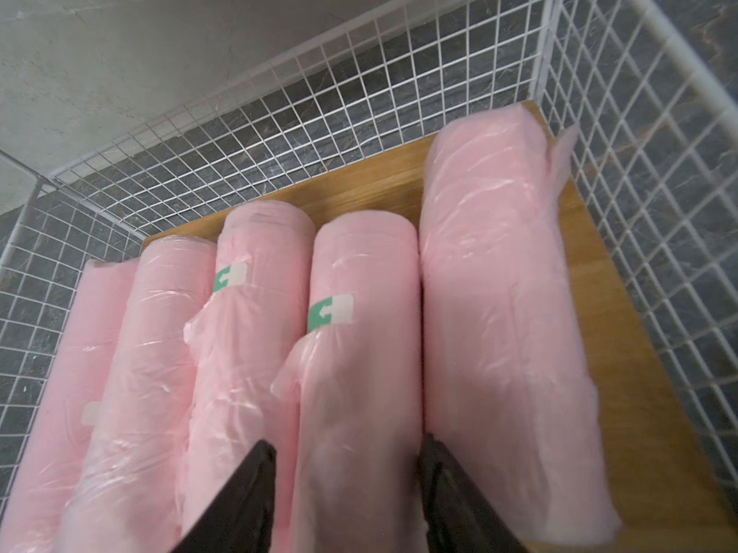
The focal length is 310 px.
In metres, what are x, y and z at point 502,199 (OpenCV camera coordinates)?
(0.046, -0.025, 0.111)

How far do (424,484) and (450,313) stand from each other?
0.049 meters

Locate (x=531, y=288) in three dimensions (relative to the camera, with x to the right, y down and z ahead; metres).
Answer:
(0.051, 0.004, 0.102)

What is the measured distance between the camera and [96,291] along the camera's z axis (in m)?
0.171

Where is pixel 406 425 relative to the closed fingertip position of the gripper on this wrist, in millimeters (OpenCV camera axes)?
(16, -7, 4)

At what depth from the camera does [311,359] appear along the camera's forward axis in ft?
0.366

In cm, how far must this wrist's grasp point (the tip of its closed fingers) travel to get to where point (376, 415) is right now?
1.3

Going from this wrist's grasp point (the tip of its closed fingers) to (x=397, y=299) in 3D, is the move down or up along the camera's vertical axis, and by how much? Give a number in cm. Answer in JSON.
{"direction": "up", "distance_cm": 4.3}

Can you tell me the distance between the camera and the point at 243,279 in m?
0.131

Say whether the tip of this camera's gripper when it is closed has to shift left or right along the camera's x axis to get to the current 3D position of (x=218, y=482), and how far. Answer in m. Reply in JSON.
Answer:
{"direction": "left", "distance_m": 0.045}

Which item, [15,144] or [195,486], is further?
[15,144]

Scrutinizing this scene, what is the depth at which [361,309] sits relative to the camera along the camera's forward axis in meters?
0.110

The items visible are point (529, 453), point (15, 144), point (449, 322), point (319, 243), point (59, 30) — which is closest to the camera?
point (529, 453)

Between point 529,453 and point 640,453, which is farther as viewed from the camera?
point 640,453

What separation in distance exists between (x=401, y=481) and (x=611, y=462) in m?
0.078

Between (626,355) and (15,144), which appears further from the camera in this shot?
(15,144)

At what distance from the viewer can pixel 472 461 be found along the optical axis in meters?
0.091

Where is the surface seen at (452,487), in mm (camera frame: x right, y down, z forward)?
(19, 45, 72)

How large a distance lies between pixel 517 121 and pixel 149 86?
0.322 meters

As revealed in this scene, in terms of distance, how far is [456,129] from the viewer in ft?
0.408

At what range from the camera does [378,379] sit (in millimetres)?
101

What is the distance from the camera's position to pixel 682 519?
10.3 centimetres

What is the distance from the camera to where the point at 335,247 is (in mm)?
124

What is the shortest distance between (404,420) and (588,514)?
50 millimetres

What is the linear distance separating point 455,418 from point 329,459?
0.040 metres

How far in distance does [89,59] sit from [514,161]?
1.145 ft

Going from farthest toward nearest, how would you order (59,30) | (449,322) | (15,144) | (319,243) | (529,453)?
(15,144) → (59,30) → (319,243) → (449,322) → (529,453)
